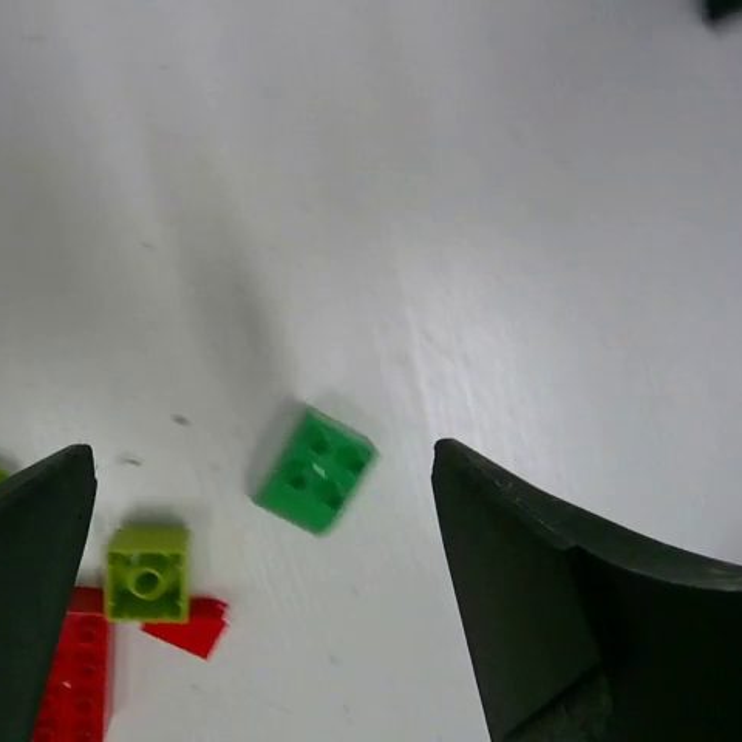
[request] If this photo were printed as a transparency, would the small red studded plastic brick at x=197, y=637 appear on the right or left when viewed face-down?
[reply] Right
[request] In an image editor, if I drag the green brick at x=146, y=586 horizontally until it overlaps the gripper, which direction, right or left, do I drag?
[reply] Right
